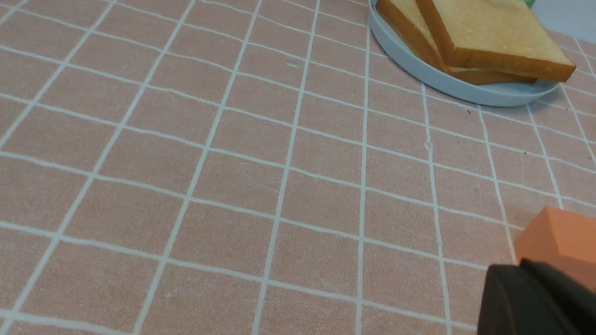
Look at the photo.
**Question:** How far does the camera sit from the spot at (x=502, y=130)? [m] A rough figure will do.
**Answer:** ~0.39 m

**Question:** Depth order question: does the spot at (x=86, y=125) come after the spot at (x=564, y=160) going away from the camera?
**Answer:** nope

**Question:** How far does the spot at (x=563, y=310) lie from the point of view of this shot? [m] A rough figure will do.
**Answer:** ~0.09 m

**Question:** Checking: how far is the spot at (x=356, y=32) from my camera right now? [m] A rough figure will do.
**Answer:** ~0.43 m

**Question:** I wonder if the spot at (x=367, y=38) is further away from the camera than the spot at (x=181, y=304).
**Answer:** yep

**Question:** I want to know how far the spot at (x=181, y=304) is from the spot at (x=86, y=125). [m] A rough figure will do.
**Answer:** ~0.12 m

